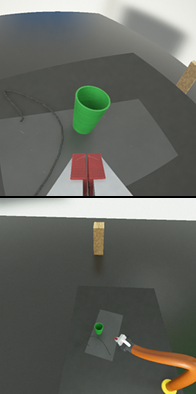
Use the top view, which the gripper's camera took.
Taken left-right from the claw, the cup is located 0.020m right.
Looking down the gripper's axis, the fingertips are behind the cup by 0.246m.
